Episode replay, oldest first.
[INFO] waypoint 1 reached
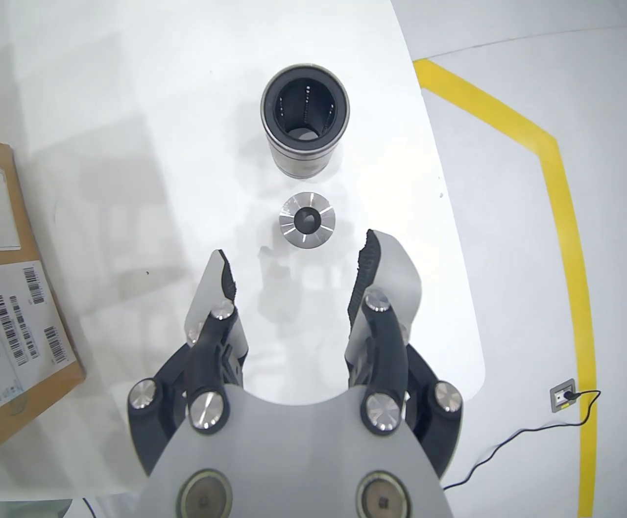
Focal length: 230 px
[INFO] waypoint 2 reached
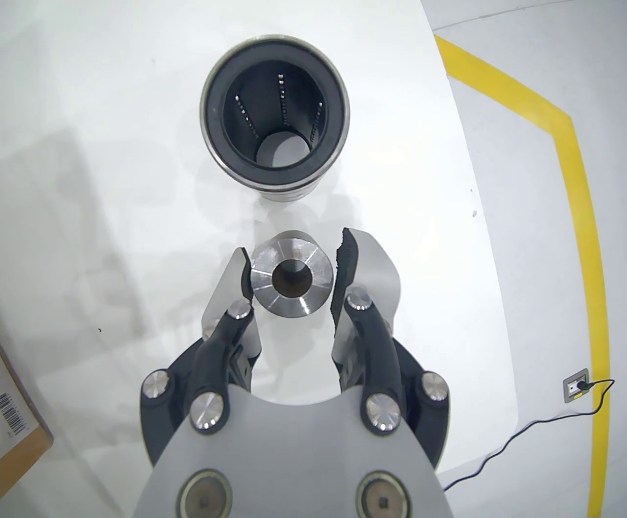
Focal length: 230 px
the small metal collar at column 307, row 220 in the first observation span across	37 millimetres
